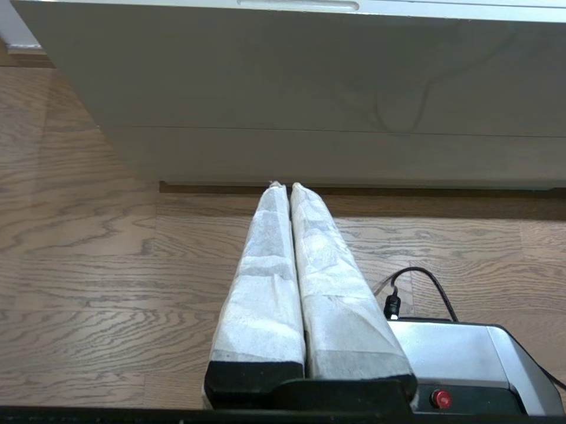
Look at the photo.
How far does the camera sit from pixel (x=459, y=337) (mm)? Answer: 680 millimetres, roughly.
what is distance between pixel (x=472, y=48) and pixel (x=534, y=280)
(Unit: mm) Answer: Somewhere around 757 millimetres.
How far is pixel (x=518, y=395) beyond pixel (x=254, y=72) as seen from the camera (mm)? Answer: It's 139 millimetres deeper.
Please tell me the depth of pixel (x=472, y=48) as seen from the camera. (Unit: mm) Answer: That's 493 millimetres.
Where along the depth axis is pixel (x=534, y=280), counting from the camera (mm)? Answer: Roughly 1013 millimetres from the viewpoint.
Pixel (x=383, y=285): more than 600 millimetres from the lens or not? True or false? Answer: true
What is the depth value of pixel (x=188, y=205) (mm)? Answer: Close to 951 millimetres.
